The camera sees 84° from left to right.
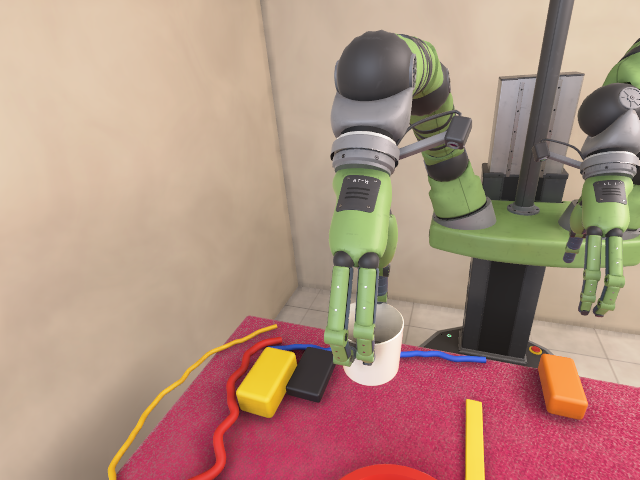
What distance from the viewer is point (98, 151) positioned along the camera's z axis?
3.438 feet

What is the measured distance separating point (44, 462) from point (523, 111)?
1.701m

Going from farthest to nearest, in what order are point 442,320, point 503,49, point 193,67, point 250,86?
1. point 442,320
2. point 250,86
3. point 503,49
4. point 193,67

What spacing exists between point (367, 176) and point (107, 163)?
104.2 centimetres

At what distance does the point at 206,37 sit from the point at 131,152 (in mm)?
625

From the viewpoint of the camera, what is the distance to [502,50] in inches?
59.98

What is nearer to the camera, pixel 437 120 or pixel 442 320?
pixel 437 120

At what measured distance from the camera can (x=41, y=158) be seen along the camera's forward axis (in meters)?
0.906

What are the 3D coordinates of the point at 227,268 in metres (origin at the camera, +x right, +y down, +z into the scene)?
(-0.447, 0.138, 1.711)

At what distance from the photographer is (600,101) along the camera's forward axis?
49.8cm

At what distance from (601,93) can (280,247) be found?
185.9 centimetres

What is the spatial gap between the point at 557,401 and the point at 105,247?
1224 mm

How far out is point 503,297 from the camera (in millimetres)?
1347

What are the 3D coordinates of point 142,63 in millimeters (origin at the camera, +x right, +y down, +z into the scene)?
(-584, -581, 1164)

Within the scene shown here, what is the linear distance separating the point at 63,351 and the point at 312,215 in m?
1.485

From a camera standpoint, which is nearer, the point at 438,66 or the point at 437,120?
the point at 438,66

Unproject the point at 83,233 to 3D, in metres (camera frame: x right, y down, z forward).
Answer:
(-0.687, -0.019, 1.027)

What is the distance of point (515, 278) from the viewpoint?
4.254 ft

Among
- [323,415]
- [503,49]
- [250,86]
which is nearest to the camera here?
[323,415]

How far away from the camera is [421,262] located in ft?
6.948

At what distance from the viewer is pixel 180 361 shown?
145.8 centimetres

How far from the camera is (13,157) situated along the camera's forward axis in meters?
0.849

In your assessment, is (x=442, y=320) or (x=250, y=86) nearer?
(x=250, y=86)
